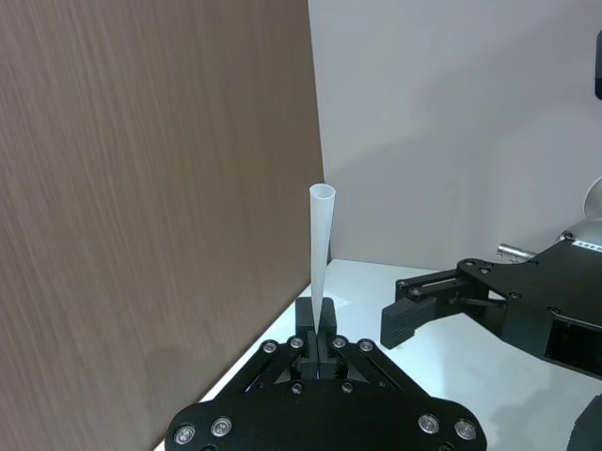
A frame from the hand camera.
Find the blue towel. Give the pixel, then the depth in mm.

not visible

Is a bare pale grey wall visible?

yes

